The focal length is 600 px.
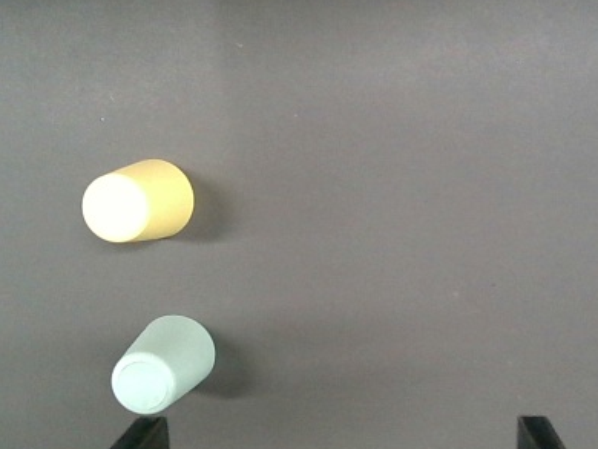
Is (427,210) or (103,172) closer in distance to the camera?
(427,210)

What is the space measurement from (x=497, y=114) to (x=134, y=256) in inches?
14.71

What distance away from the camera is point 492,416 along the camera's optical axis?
1.878ft

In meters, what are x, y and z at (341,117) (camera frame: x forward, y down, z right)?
(0.552, -0.100, 0.040)

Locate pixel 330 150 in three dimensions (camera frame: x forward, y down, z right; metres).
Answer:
(0.558, -0.069, 0.030)

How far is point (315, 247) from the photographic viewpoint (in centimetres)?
57.4

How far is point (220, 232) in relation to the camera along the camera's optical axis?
1.919 feet

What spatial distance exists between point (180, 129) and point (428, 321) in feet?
0.982

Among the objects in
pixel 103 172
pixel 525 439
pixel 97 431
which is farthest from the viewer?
pixel 97 431

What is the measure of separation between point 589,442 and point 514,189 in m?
0.269

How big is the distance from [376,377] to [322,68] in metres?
0.303

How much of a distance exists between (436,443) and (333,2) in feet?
1.440

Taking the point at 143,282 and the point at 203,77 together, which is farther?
the point at 143,282

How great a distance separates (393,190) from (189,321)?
238mm

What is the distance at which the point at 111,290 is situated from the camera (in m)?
0.609

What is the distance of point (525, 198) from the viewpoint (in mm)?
538

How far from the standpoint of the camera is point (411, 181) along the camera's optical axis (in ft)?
1.808

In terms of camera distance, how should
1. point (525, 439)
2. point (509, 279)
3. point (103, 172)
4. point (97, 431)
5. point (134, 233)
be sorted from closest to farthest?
point (525, 439) < point (134, 233) < point (509, 279) < point (103, 172) < point (97, 431)

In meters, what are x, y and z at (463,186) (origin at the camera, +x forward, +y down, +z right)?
(0.544, -0.036, 0.155)

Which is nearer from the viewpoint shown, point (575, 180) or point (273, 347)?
point (575, 180)

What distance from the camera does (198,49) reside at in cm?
56.2

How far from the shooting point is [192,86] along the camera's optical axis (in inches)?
22.37

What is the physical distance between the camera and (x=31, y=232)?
0.611 metres
